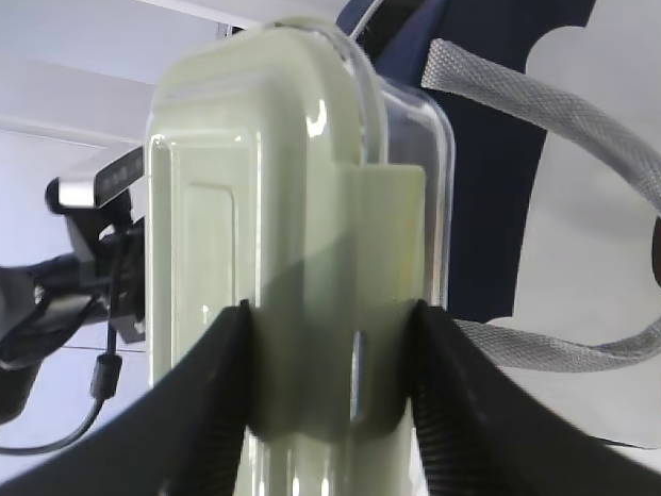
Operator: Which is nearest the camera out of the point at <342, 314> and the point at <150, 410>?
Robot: The point at <150, 410>.
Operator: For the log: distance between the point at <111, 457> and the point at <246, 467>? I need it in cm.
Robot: 5.8cm.
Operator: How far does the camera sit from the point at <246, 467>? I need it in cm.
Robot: 11.8cm.
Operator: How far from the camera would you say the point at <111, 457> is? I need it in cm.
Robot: 6.6cm.
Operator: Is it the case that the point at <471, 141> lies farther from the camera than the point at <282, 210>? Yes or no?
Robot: Yes.
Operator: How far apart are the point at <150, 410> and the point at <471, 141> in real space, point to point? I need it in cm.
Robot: 18.9cm.
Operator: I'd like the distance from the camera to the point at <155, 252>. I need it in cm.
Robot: 15.8cm.
